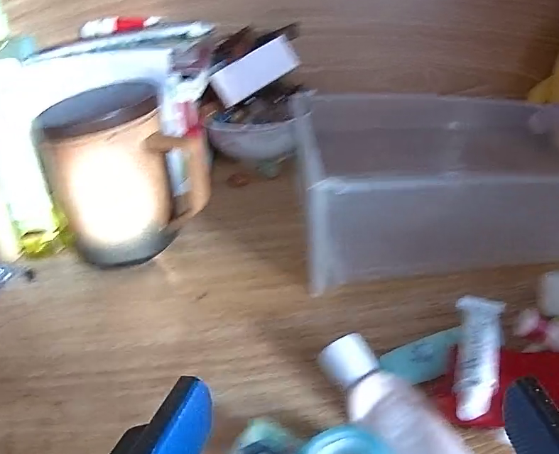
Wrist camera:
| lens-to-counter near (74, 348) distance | 24.3 cm |
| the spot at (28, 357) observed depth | 23.8 cm |
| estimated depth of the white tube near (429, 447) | 16.3 cm |
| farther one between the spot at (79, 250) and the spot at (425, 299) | the spot at (79, 250) |
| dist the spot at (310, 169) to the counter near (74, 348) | 17.9 cm |
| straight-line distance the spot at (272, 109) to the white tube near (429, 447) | 30.0 cm |
